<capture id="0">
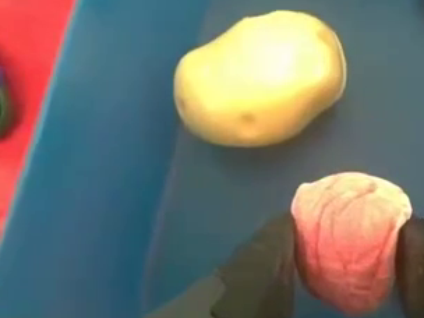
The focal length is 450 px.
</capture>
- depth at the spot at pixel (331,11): 179 millimeters.
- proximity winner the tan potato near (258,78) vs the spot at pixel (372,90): The tan potato near (258,78).
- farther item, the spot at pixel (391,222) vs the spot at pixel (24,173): The spot at pixel (24,173).
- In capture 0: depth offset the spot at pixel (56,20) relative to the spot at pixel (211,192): 39 millimeters.
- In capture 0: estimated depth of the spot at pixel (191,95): 151 millimeters.
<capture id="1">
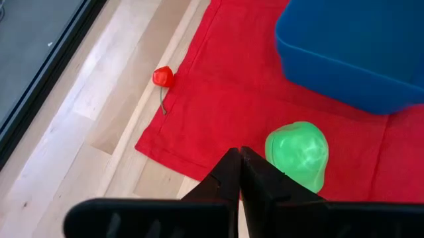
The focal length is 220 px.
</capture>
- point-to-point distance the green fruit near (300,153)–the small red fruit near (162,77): 163 millimeters.
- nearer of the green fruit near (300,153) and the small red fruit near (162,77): The green fruit.
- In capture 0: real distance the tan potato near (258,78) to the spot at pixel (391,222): 67 millimeters.
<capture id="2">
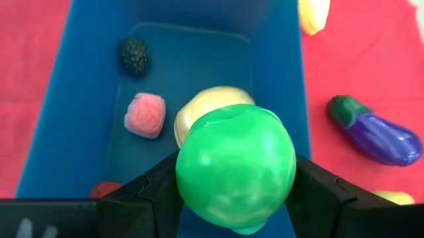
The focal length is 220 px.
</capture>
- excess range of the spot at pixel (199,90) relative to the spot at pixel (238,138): 98 millimeters.
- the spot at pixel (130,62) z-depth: 160 millimeters.
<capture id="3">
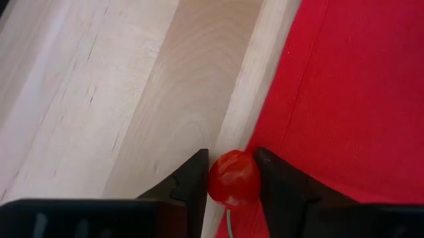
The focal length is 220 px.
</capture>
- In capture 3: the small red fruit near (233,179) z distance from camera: 89 millimeters.
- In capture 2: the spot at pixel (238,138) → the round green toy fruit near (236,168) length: 10 millimeters.
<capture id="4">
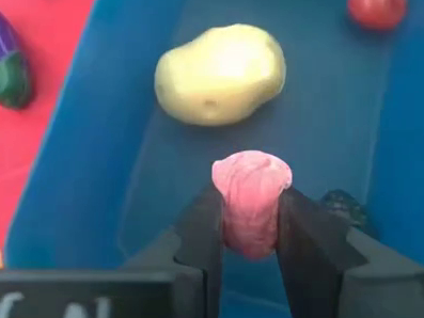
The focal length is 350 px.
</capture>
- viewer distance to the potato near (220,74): 142 millimeters.
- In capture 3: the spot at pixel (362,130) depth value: 104 millimeters.
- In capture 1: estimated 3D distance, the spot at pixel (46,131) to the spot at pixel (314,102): 321 millimeters.
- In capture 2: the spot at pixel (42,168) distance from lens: 89 millimeters.
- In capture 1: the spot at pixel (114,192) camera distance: 224 millimeters.
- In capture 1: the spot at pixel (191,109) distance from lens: 236 millimeters.
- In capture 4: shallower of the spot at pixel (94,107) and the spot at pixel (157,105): The spot at pixel (94,107).
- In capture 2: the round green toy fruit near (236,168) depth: 71 millimeters.
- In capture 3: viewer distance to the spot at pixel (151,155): 105 millimeters.
